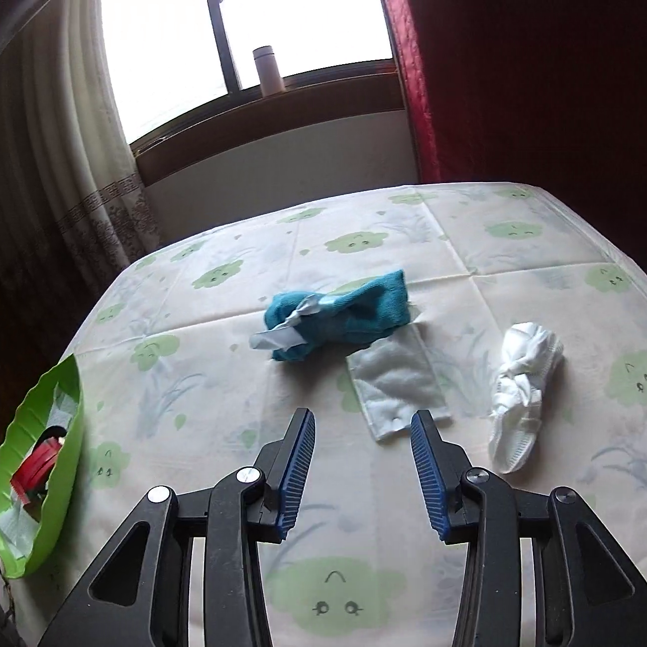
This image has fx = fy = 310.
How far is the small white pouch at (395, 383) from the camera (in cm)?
18.4
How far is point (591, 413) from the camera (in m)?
0.145
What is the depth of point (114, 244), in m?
0.618
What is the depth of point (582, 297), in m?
0.210
